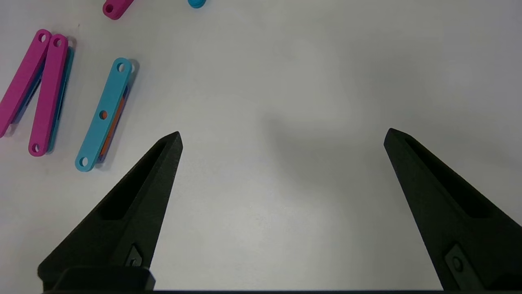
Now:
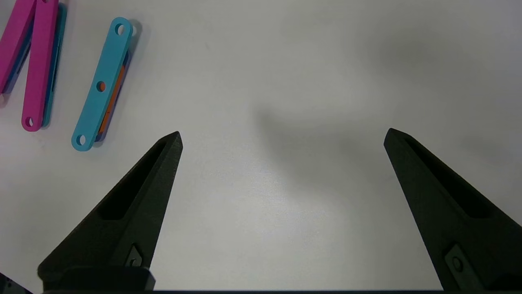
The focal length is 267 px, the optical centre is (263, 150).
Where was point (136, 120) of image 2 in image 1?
[134, 143]
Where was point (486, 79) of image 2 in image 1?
[415, 100]
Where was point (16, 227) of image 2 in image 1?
[16, 247]
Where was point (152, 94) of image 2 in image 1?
[148, 120]
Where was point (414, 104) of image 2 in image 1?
[363, 122]
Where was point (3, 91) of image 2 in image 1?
[12, 122]
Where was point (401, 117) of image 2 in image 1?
[354, 132]
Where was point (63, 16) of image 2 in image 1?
[71, 57]
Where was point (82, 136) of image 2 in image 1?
[85, 158]
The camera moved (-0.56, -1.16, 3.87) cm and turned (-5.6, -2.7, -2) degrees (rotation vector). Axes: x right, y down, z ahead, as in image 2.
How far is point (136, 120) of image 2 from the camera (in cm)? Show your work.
In image 1: (134, 143)
Lens distortion: small
Without the rotation = (134, 143) rotated by (5.6, 2.7, 2) degrees = (149, 113)
Parallax in x = 149 − 136 = 13 px
Pixels from centre = 149 − 263 = -114 px
Depth = (focal length × move right − pixels from centre × move ahead) / parallax = (267 × (-0.56) − (-114) × 3.87) / 13 = (-149.52 − (-441.18)) / 13 = 291.66 / 13 = 22.4 cm
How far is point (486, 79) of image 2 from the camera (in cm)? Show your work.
In image 1: (415, 100)
Lens distortion: small
Without the rotation = (415, 100) rotated by (5.6, 2.7, 2) degrees = (438, 76)
Parallax in x = 438 − 486 = -48 px
Pixels from centre = 438 − 263 = 175 px
Depth = (focal length × move right − pixels from centre × move ahead) / parallax = (267 × (-0.56) − 175 × 3.87) / (-48) = (-149.52 − 677.25) / (-48) = -826.77 / (-48) = 17.2 cm
